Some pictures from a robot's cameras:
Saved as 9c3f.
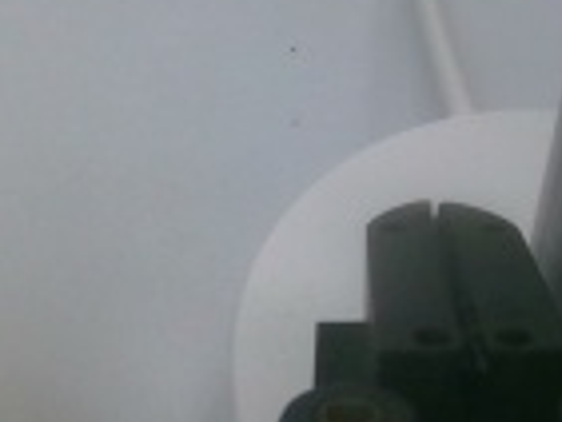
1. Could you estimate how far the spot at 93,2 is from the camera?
The depth is 9.3 in.
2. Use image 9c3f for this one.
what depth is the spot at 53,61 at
Approximately 8.6 in.
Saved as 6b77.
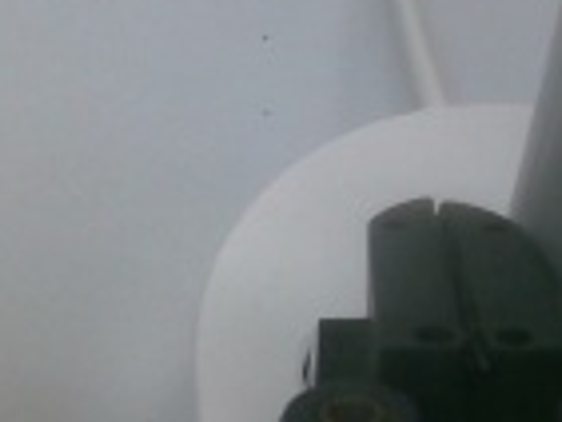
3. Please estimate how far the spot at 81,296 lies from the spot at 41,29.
It's about 3.4 in.
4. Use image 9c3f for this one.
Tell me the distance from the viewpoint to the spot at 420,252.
It's 3.4 in away.
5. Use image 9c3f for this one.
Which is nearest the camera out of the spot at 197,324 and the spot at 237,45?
The spot at 197,324.
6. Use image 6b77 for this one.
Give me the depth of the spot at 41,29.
8.5 in or so.
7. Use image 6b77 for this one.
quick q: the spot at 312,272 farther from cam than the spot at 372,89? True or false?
false
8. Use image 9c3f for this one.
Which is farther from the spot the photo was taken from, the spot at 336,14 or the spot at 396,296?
The spot at 336,14, I'd say.
